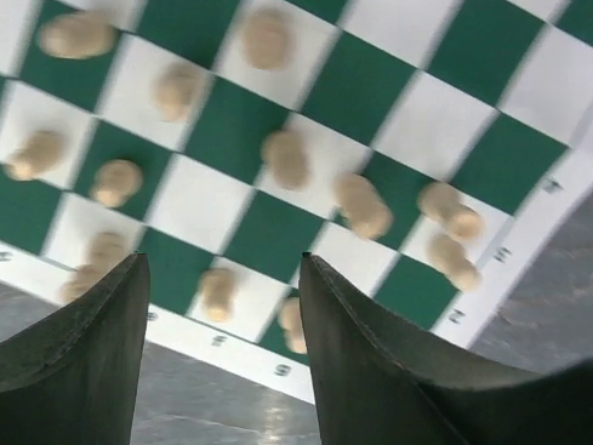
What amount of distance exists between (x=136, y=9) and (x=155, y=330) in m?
0.15

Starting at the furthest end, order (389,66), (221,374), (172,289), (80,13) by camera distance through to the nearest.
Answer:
(221,374), (172,289), (389,66), (80,13)

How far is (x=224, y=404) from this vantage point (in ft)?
0.90

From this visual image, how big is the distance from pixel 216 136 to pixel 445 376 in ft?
0.55

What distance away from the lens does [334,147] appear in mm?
225

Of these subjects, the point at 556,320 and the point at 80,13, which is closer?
the point at 80,13

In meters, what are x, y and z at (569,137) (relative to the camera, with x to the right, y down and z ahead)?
(0.114, -0.036, 0.234)

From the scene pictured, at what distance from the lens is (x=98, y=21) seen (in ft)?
0.61

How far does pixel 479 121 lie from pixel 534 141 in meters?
0.03

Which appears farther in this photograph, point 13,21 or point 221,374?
point 221,374

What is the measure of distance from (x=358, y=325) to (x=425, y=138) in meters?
0.15

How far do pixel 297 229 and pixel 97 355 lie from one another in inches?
6.16

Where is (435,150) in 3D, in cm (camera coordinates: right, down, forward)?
(5.8, -3.1, 23.0)

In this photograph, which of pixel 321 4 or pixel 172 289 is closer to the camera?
pixel 321 4

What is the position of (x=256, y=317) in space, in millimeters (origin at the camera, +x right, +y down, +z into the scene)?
(-20, 46, 255)

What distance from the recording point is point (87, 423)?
8.1 cm

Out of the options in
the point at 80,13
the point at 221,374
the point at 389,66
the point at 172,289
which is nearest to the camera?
the point at 80,13

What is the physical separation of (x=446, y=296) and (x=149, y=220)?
0.474 feet

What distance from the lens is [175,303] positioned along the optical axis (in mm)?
247

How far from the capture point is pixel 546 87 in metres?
0.22

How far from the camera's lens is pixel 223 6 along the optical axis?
19.7cm

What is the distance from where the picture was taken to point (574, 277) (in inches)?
10.43

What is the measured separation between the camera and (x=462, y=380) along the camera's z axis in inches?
2.67
